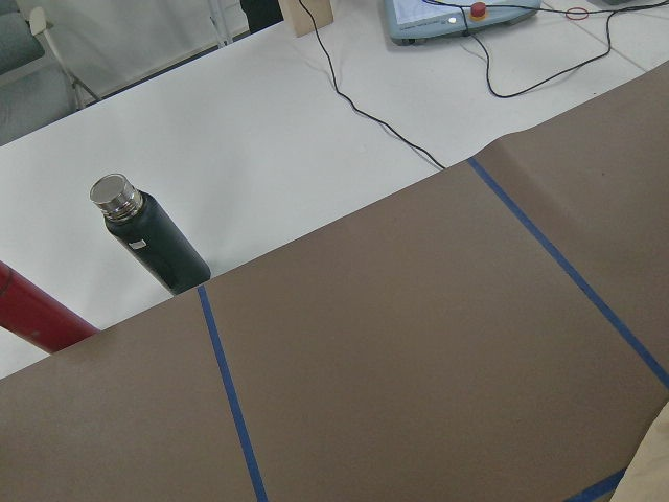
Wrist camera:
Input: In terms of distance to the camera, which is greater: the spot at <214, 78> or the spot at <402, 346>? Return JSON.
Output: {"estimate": "spot at <214, 78>"}
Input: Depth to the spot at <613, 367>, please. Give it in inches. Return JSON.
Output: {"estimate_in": 19.0}
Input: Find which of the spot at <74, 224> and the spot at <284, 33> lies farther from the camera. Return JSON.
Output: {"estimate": "spot at <284, 33>"}
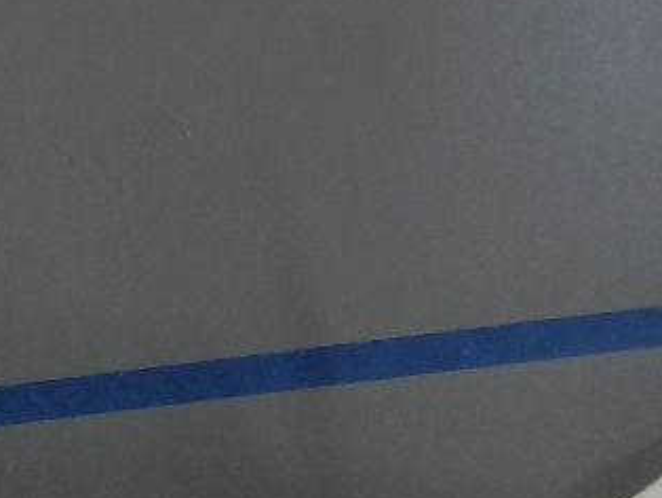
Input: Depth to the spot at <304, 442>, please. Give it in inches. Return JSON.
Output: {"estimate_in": 9.5}
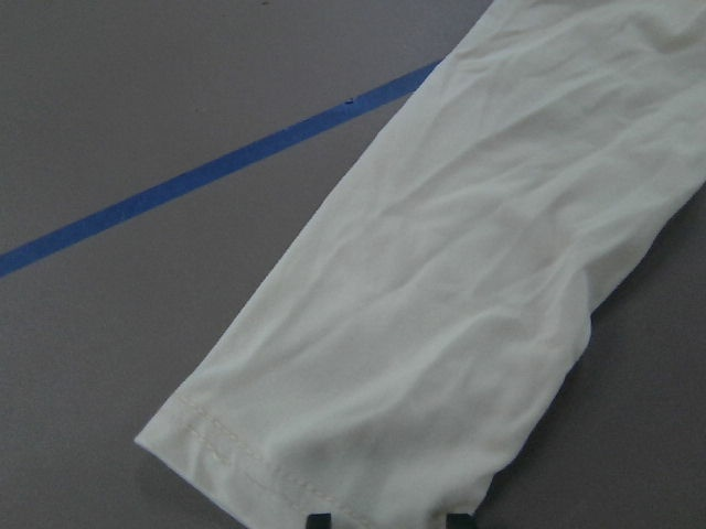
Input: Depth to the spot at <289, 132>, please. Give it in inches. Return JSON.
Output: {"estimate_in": 8.7}
